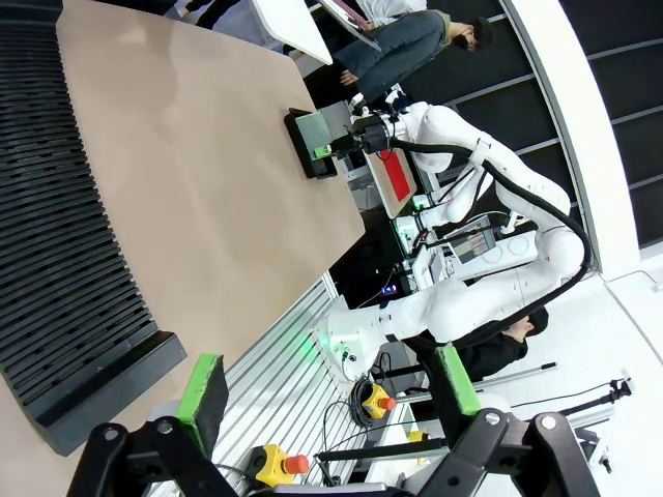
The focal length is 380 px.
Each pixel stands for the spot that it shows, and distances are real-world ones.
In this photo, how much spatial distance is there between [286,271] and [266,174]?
19.9 cm

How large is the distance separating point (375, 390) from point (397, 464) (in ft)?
0.935

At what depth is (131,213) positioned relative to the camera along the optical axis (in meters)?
0.407

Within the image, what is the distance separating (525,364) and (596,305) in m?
1.256

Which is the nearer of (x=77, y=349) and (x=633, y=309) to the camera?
(x=77, y=349)

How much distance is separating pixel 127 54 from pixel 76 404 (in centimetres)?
48.2

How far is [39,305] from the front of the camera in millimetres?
255

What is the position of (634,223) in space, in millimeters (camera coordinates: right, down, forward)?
(3937, -403, 3715)

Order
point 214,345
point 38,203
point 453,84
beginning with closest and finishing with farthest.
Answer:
point 38,203 → point 214,345 → point 453,84

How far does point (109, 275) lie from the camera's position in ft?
1.098

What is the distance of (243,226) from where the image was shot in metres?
0.611

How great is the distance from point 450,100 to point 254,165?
433.9 centimetres

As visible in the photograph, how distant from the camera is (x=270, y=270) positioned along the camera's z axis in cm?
64.5

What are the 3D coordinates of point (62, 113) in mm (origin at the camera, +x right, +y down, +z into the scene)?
(-295, -155, 316)

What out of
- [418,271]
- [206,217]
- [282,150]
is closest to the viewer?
[206,217]

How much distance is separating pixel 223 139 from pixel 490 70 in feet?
14.848

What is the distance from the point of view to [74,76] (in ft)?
1.164

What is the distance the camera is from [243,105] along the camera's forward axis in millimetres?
719

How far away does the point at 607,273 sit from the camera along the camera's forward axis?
3.993m

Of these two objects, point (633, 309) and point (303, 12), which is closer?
point (303, 12)

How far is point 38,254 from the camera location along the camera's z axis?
267 millimetres

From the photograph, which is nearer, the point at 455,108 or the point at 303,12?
the point at 303,12

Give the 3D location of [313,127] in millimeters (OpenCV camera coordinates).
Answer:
(-48, -342, 977)
